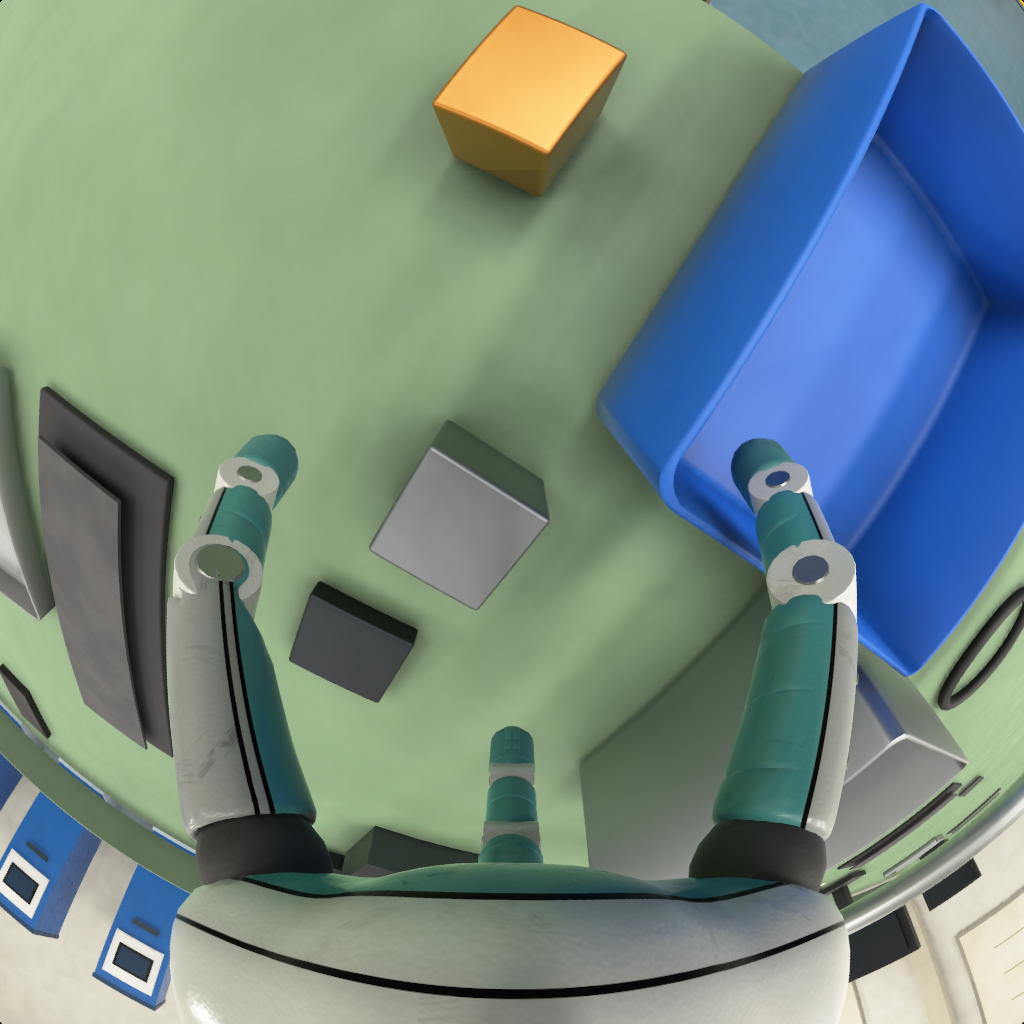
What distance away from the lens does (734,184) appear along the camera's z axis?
0.409ft

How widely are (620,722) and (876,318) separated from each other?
28.2cm

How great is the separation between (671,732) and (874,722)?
123 mm

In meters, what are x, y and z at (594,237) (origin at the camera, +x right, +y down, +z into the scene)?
(0.032, -0.107, 0.144)

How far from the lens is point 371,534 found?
7.90 inches

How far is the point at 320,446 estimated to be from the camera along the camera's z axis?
0.182 metres

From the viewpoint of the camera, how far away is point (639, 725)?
0.245m

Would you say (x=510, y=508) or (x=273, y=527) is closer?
(x=510, y=508)

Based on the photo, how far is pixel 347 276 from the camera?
151 millimetres

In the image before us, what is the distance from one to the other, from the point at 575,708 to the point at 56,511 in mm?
367

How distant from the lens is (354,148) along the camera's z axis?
4.96 inches

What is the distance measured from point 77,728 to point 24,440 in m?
0.493

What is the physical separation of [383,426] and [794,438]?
7.42 inches

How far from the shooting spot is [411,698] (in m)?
0.250

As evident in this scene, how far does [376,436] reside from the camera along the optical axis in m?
0.180

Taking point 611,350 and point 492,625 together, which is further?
point 492,625

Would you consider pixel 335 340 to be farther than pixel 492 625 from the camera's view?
No

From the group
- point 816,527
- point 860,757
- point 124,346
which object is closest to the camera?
point 816,527

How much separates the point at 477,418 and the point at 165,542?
201 mm

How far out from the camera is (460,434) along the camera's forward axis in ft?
0.550

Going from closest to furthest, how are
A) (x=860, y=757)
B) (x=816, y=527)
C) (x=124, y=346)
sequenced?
(x=816, y=527), (x=860, y=757), (x=124, y=346)

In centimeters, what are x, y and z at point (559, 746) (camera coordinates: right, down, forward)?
(3.3, 16.2, 27.1)

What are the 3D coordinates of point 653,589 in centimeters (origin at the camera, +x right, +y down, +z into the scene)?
(7.2, 4.0, 21.3)
